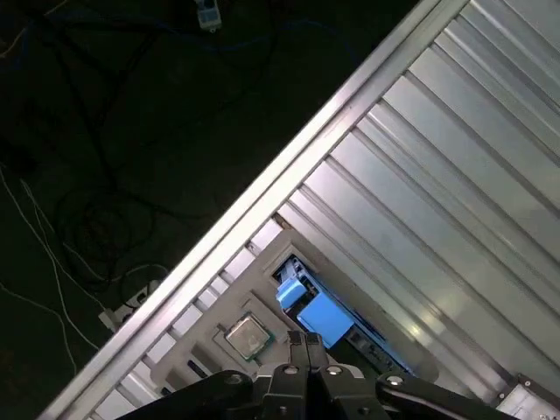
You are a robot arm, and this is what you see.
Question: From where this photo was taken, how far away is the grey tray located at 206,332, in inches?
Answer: ~13.5 inches

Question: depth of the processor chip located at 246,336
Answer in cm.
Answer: ~33.3 centimeters

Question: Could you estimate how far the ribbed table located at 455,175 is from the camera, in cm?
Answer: ~35.4 centimeters

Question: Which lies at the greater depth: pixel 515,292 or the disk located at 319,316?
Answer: pixel 515,292

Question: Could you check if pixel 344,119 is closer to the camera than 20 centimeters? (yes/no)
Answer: no

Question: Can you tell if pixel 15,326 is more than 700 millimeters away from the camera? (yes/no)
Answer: yes

